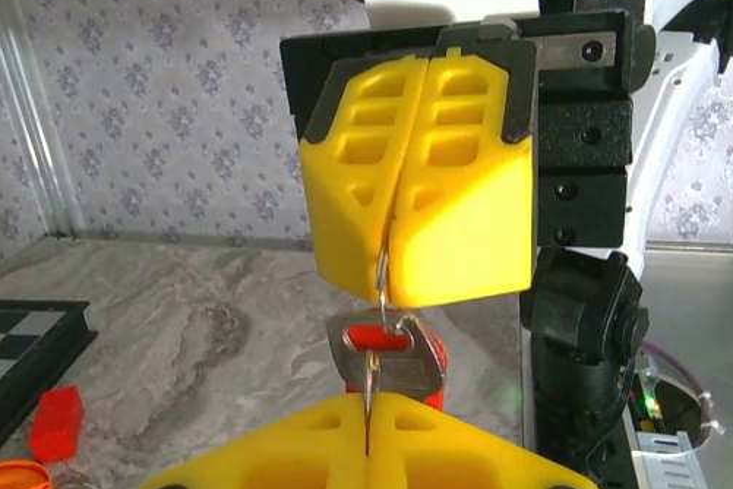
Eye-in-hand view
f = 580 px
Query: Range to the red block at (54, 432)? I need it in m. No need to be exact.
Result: The camera is 0.47 m from the red block at (54, 432).
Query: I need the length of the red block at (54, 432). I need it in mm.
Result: Estimated 62 mm.
